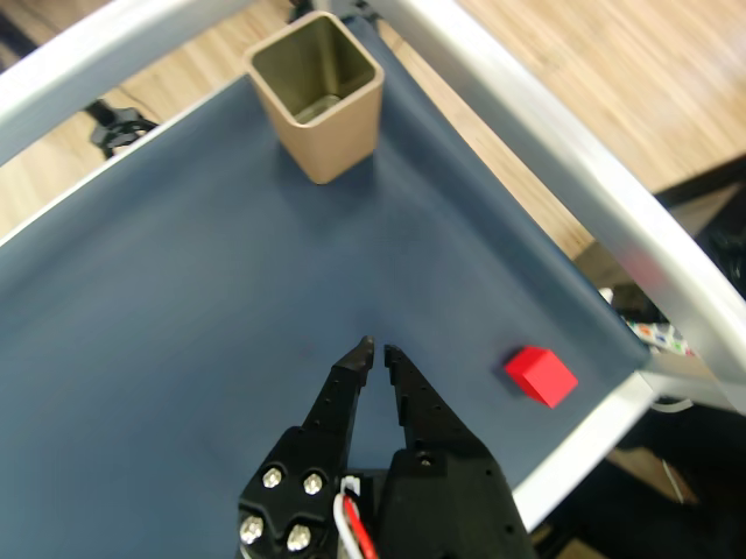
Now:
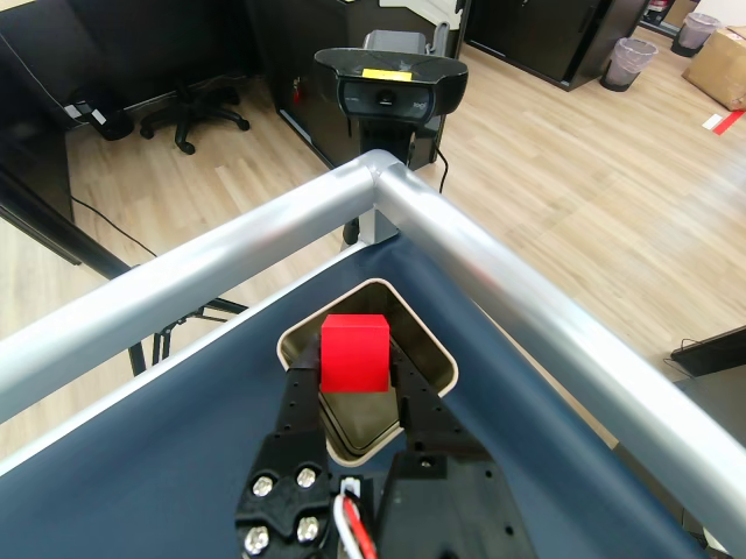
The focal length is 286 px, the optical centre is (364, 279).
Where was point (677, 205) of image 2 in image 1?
[666, 66]
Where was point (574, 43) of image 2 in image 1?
out of view
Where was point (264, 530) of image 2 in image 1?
on the gripper
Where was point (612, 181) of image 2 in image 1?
[609, 33]
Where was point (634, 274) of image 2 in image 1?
[605, 136]
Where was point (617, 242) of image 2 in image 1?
[597, 103]
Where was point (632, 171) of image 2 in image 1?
[631, 24]
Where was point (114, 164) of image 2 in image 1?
out of view
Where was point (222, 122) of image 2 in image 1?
out of view
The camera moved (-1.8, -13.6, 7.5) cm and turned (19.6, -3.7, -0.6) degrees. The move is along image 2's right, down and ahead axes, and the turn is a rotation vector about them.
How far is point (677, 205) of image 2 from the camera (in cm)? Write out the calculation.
Match in image 1: (666, 66)
Lens distortion: too large to triangulate
Depth by eye ~ 128.7 cm
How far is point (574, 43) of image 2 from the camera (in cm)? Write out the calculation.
Match in image 1: out of view, so can't triangulate
Depth by eye ~ 161.7 cm
